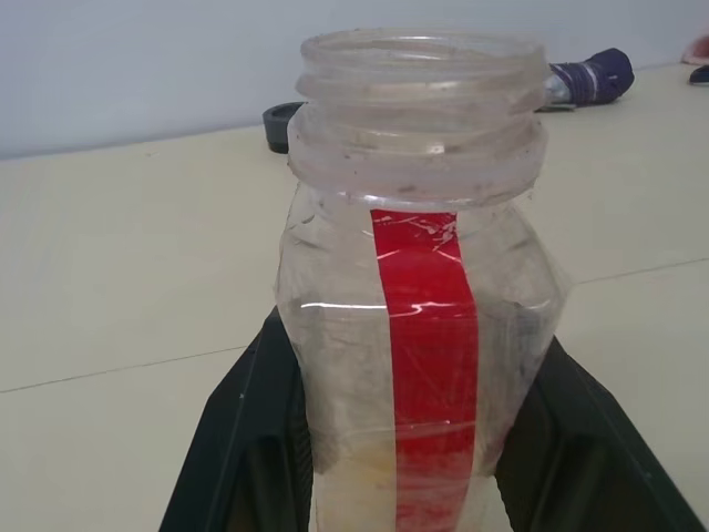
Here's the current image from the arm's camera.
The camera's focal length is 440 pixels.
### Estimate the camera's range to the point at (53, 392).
20.8 cm.

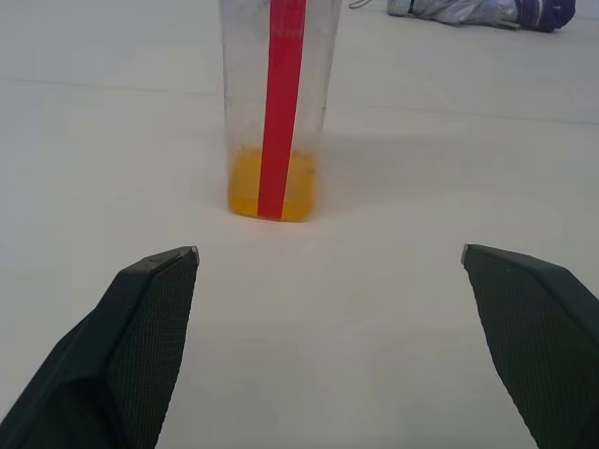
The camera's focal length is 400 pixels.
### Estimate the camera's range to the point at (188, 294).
9.2 cm.

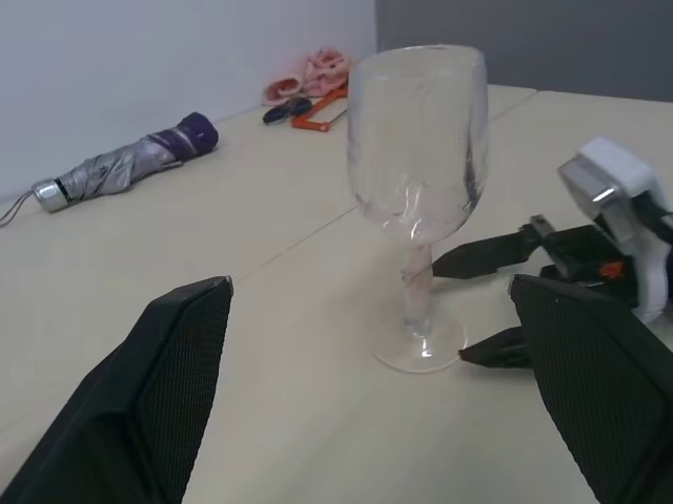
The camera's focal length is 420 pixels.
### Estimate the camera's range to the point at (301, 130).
62.2 cm.

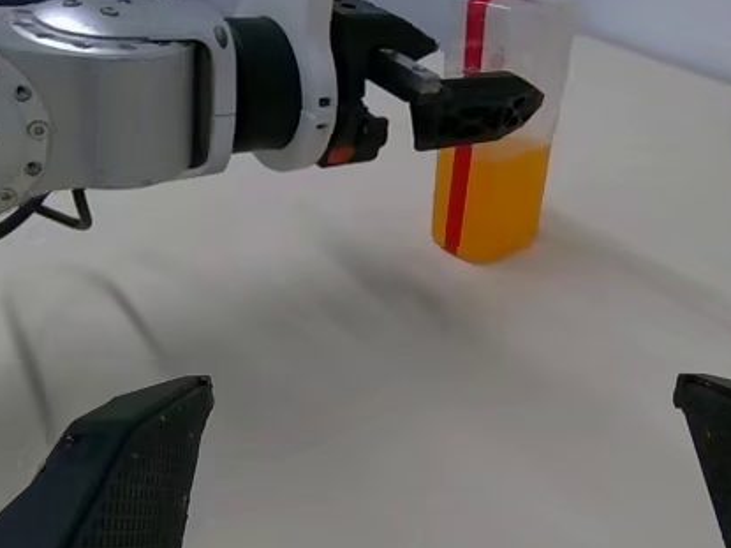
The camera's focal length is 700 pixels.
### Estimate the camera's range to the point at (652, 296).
35.8 cm.

